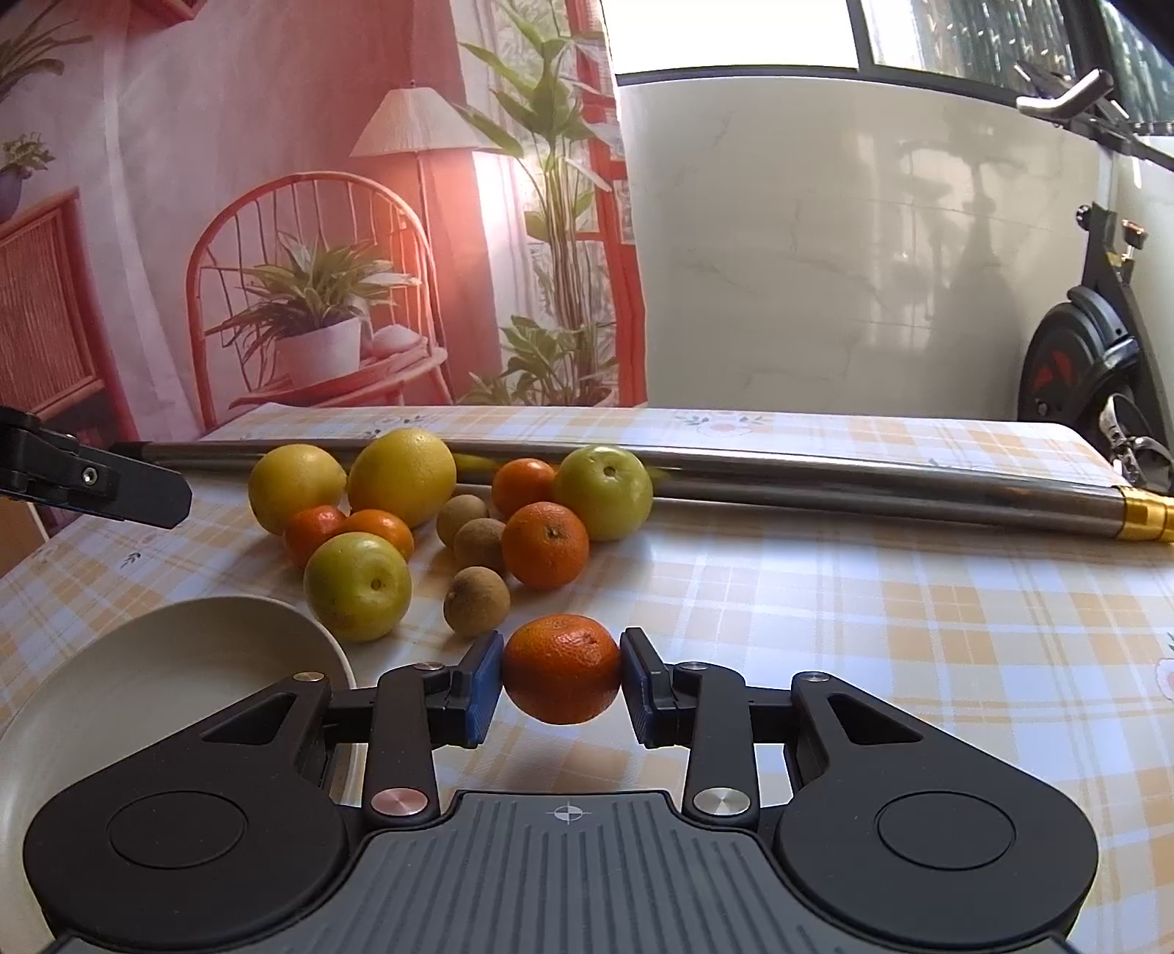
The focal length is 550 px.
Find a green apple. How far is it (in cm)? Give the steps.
Pixel: (605, 485)
Opposite edges: (571, 453), (640, 526)
Size in pixels = sqrt((640 - 571)**2 + (526 - 453)**2) = 100 px
Physical size ~ 4.7 cm
Depth = focal length * physical size / size in pixels = 550 * 4.7 / 100 = 25.9 cm
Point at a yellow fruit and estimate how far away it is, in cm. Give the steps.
Pixel: (405, 475)
Opposite edges: (356, 460), (453, 489)
Size in pixels = sqrt((453 - 356)**2 + (489 - 460)**2) = 101 px
Physical size ~ 5.6 cm
Depth = focal length * physical size / size in pixels = 550 * 5.6 / 101 = 30.5 cm
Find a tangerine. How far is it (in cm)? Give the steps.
Pixel: (560, 664)
Opposite edges: (558, 614), (564, 723)
Size in pixels = sqrt((564 - 558)**2 + (723 - 614)**2) = 109 px
Physical size ~ 2.7 cm
Depth = focal length * physical size / size in pixels = 550 * 2.7 / 109 = 13.6 cm
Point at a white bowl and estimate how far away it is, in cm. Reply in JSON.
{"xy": [177, 664], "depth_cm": 20.3}
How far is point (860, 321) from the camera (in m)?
1.120
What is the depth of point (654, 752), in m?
0.161
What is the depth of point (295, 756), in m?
0.063
